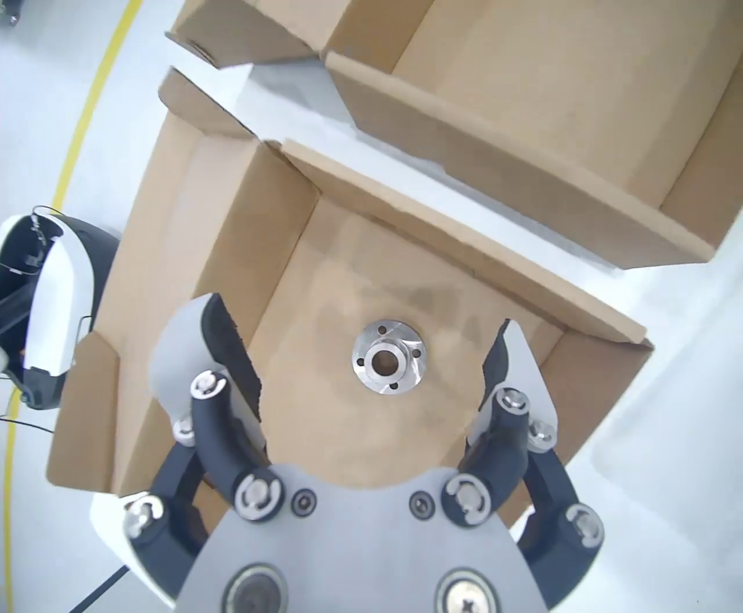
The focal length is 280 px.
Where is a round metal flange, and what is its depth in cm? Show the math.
Pixel: (388, 358)
Edge pixels: (353, 350), (425, 364)
Span in pixels = √((425 - 353)² + (364 - 350)²) = 73 px
Actual span ≈ 5.4 cm
Depth = focal length · actual span / span in pixels = 280 · 5.4 / 73 = 20.7 cm
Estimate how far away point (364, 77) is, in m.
0.14
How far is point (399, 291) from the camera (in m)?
0.20
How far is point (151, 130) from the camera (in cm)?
109.8
